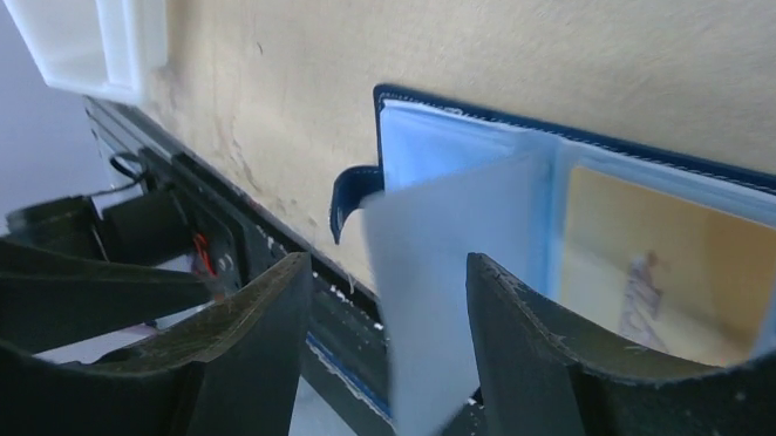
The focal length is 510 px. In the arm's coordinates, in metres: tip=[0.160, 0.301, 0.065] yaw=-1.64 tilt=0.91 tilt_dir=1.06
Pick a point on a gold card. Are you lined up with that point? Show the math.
Gold card: pixel (671, 264)
Where the gripper would land if it went straight down: (386, 268)
Gap right in the image: about 0.057 m
Gap up in the image: about 0.007 m
Image right, in the arm's axes = (cos(yaw), sin(yaw)) = (cos(-1.64), sin(-1.64)) = (-0.069, -0.998)
Image up, in the arm's axes = (-sin(yaw), cos(yaw)) = (0.998, -0.069)
Move = gap right * image right + gap up * image up = 0.057 * (-0.069, -0.998) + 0.007 * (0.998, -0.069) = (0.003, -0.057) m
Target = tip + move = (0.160, 0.301) + (0.003, -0.057) = (0.163, 0.244) m
Distance to move = sqrt(0.003^2 + (-0.057)^2) = 0.057 m
Lined up (within 0.02 m)? 0.057 >= 0.02, so no
